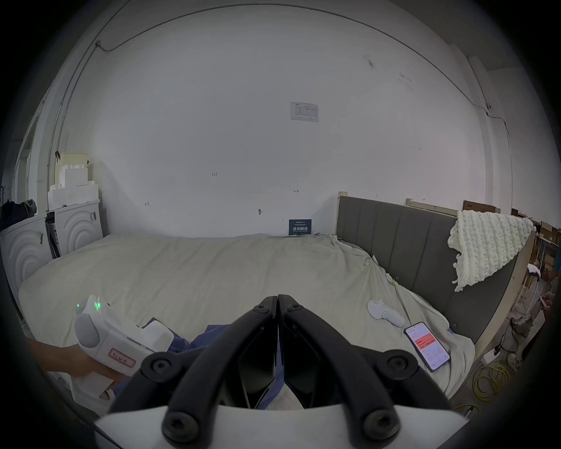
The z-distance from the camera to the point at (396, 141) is 1.187 m.
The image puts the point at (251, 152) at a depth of 1.120 m.
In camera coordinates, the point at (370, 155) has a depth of 1.205 m.
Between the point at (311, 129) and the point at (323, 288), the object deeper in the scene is the point at (311, 129).
